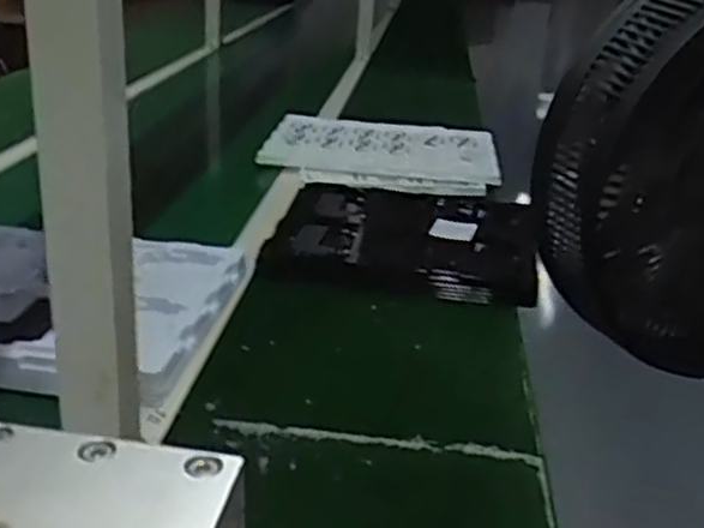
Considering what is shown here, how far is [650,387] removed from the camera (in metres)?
0.643

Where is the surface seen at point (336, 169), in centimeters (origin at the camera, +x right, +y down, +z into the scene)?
(-2.4, -14.5, 125.0)

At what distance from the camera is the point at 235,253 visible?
0.865 meters

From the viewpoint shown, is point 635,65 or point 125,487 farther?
point 635,65

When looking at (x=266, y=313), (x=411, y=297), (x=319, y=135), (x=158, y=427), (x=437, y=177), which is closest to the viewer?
(x=158, y=427)

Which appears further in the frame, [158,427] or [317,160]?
[317,160]

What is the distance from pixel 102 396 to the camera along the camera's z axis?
505 millimetres

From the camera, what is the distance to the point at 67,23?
1.411 ft

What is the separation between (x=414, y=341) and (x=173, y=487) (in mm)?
601

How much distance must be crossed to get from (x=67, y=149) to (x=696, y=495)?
0.553 m

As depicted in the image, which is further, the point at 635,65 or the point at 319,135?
the point at 319,135

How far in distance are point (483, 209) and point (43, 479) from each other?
0.956 meters

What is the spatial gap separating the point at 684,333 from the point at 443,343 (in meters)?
0.266

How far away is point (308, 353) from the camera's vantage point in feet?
2.503

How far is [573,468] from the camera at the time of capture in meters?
0.687

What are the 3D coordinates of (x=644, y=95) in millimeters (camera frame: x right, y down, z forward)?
(226, -130, 629)

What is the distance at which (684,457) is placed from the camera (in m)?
0.657

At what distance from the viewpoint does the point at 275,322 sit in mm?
787

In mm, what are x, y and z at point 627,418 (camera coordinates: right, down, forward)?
(220, 123, 652)

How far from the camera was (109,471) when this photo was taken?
0.214 m

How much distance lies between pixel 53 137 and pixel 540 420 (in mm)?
447

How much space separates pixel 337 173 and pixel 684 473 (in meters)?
0.710

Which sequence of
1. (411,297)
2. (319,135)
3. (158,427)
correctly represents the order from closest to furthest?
1. (158,427)
2. (411,297)
3. (319,135)
